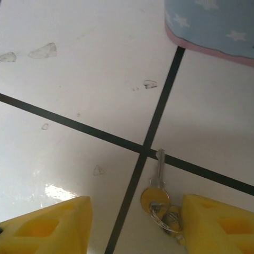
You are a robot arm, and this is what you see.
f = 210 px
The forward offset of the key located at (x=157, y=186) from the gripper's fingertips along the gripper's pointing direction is 0.7 centimeters.
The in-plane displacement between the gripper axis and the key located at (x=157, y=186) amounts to 1.0 centimeters right and 0.5 centimeters up.
